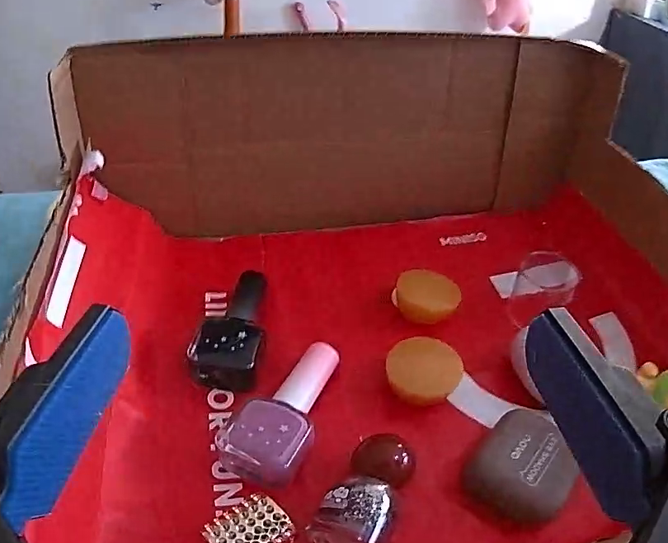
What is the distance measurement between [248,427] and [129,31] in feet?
3.687

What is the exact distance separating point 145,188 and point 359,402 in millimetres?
184

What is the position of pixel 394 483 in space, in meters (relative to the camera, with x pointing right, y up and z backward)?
(0.024, -0.086, -0.190)

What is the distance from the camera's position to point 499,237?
353 mm

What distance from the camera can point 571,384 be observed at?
0.091 m

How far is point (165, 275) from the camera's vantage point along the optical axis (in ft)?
0.973

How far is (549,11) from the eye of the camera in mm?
1206

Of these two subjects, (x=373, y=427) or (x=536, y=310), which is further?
(x=536, y=310)

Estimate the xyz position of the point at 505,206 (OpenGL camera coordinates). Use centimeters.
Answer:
(12.9, 4.5, -36.7)

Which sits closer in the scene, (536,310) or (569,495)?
(569,495)

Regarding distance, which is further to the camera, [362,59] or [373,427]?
[362,59]

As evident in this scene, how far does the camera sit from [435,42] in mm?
277

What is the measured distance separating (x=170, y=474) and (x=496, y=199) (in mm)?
284

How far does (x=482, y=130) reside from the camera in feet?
1.061

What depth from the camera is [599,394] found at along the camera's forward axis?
0.269ft

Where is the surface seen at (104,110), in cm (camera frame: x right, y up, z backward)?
(-13.5, 9.0, -26.5)

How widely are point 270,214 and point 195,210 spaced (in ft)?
0.163

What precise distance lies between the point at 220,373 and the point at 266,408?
0.034 metres

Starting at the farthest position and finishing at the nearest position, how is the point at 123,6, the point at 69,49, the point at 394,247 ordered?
1. the point at 123,6
2. the point at 394,247
3. the point at 69,49

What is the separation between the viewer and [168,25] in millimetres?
1043

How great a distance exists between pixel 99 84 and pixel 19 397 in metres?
0.235

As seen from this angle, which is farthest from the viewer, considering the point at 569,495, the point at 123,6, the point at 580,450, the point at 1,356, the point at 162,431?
the point at 123,6

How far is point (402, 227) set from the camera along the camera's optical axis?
13.91 inches
